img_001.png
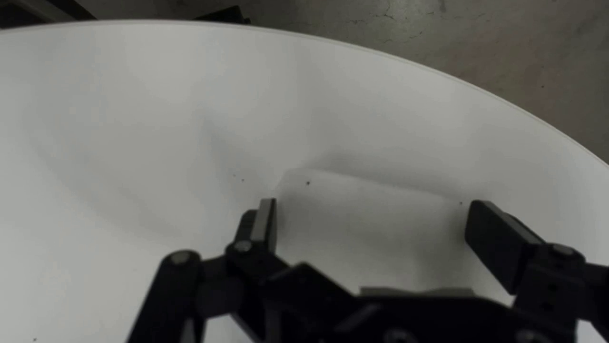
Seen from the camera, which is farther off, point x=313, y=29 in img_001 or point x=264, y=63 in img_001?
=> point x=313, y=29 in img_001
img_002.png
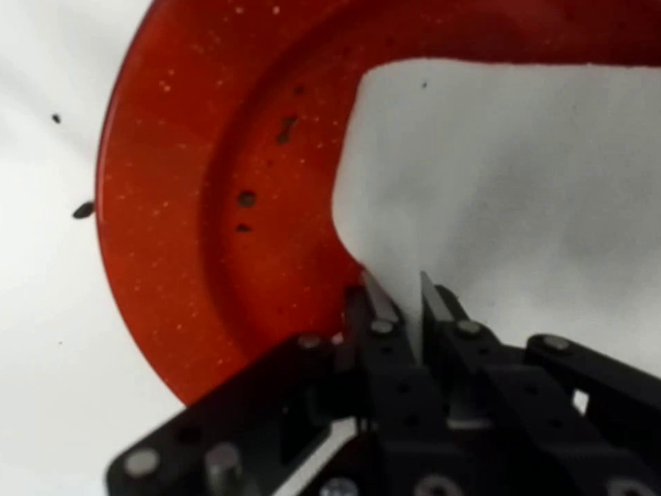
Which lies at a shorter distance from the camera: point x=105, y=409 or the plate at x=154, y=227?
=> the plate at x=154, y=227
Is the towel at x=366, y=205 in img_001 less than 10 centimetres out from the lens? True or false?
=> false
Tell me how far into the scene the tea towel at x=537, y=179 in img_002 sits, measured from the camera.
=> 16.7 centimetres
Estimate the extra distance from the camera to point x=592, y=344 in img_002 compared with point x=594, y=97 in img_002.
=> 2.7 centimetres
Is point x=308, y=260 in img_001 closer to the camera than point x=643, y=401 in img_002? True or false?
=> false
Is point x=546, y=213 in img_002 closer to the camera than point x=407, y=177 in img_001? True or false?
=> true
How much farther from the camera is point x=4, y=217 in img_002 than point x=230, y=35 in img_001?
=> 3.0 centimetres
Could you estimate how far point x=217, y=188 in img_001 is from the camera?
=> 18.4 centimetres
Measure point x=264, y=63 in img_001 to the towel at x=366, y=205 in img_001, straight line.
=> 9.0 centimetres
